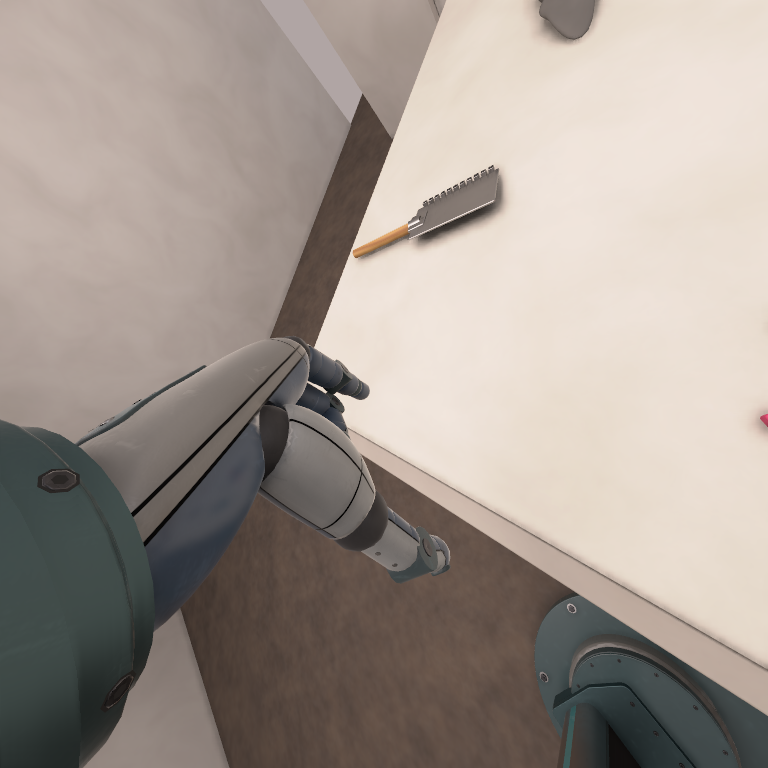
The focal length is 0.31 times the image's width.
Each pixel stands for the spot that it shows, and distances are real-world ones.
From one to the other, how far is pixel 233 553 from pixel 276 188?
307.8 cm

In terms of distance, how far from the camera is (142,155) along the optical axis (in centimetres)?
179.9

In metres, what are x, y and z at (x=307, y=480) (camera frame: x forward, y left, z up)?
(0.079, 0.022, -0.027)

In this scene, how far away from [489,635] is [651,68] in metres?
1.649

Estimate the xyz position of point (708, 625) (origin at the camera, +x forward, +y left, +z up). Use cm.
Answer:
(32.5, -38.0, -28.3)

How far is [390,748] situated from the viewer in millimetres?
1190

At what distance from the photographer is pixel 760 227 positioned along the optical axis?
375 millimetres

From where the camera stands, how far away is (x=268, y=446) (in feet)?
0.247

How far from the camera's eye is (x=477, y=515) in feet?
1.629

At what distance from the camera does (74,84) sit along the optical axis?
154.7 cm

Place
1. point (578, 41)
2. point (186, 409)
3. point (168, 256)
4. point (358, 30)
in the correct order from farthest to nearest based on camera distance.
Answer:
1. point (168, 256)
2. point (358, 30)
3. point (578, 41)
4. point (186, 409)

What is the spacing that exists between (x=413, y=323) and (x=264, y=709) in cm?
243.7

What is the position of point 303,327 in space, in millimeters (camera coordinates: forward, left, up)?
(2394, 695, 488)

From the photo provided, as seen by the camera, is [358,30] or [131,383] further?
[131,383]

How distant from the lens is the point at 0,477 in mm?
35

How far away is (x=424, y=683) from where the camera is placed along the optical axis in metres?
1.170

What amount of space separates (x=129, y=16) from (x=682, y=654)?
333.3 centimetres

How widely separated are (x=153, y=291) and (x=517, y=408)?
8.331ft

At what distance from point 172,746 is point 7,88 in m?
3.804

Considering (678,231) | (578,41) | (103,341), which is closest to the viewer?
(678,231)

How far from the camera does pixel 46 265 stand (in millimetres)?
1641

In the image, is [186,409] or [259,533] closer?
[186,409]

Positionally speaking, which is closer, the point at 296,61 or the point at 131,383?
the point at 131,383
